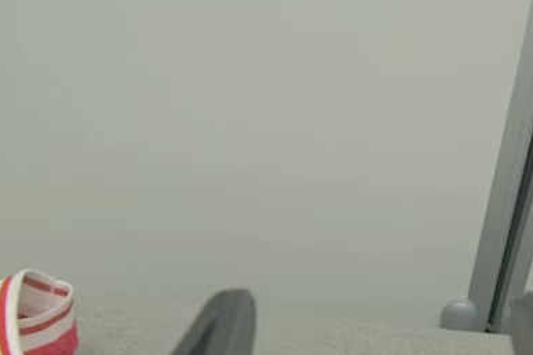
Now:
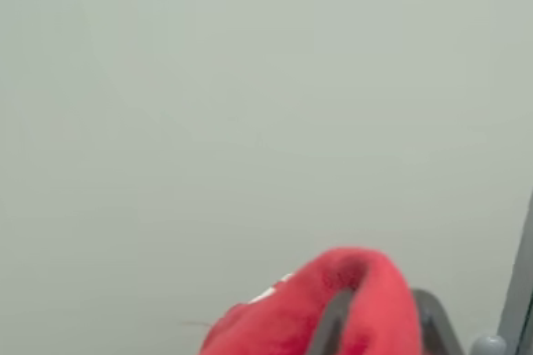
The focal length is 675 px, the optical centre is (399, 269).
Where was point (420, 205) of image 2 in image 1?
[393, 147]
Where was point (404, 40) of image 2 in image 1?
out of view
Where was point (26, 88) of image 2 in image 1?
[46, 0]
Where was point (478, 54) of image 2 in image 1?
out of view
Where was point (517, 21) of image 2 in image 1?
out of view
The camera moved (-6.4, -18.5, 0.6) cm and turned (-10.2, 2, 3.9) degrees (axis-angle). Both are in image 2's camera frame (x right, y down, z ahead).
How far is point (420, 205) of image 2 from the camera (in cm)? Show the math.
In image 1: (393, 147)
Lens distortion: small
Corrected for the turn = (393, 147) rotated by (10.2, -2, -3.9) degrees = (356, 19)
Disparity in y = 19 − 205 = -186 px
Pixels from centre = 19 − 269 = -250 px
Depth = (focal length × move down − pixels from centre × move ahead) ÷ disparity = (675 × (-18.5) − (-250) × 0.6) ÷ (-186) = (-12487.5 − (-150)) ÷ (-186) = -12337.5 ÷ (-186) = 66.3 cm
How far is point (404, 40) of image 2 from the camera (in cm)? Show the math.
In image 1: out of view, so can't triangulate
Depth by eye ≈ 56.6 cm
